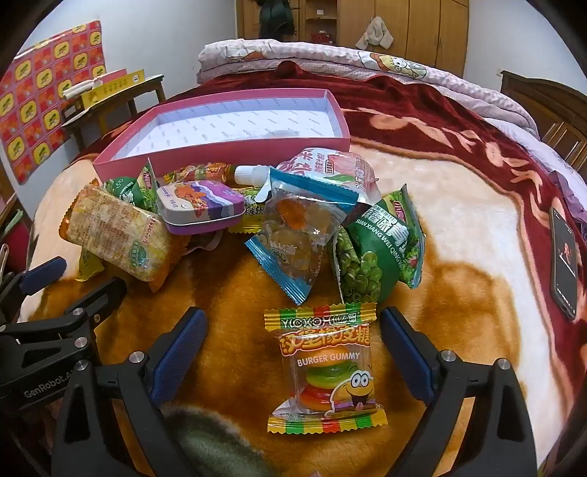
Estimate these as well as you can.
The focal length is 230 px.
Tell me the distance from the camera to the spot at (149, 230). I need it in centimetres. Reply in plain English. Around 11 centimeters.
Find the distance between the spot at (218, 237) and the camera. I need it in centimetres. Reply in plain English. About 14 centimeters from the camera.
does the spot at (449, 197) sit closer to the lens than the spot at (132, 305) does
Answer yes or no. no
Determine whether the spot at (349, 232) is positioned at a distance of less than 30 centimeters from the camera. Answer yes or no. yes
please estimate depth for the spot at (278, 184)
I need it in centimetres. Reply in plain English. It's about 12 centimeters away.
